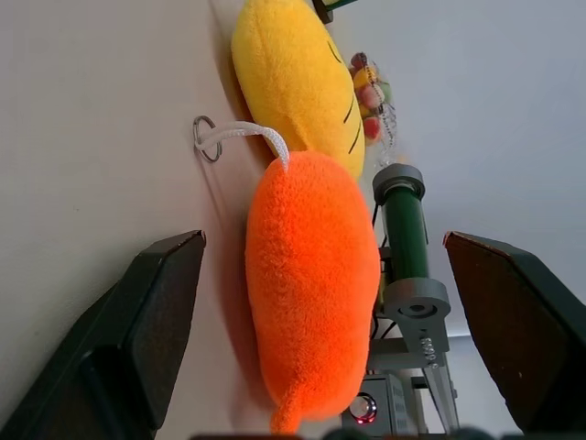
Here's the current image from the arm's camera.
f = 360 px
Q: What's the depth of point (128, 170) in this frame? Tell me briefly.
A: Estimated at 98 mm.
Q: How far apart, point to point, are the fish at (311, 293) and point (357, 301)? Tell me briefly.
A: Around 18 mm, point to point.
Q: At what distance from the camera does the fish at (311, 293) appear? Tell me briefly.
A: The camera is 119 mm from the fish at (311, 293).
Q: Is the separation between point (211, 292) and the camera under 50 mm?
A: No
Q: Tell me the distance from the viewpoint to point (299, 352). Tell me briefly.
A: Roughly 120 mm from the viewpoint.
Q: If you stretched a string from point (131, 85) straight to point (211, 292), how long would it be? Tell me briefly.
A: I get 69 mm.
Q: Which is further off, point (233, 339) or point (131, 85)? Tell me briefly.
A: I'd go with point (233, 339).
